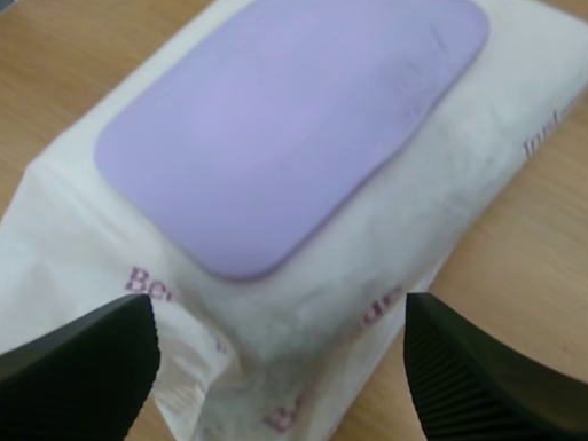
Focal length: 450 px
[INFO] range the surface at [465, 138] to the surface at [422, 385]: 7 cm
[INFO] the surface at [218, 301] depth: 11 cm
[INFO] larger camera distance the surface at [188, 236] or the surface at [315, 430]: The surface at [315, 430]
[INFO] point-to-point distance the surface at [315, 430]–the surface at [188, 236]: 7 cm
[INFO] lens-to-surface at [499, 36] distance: 13 cm
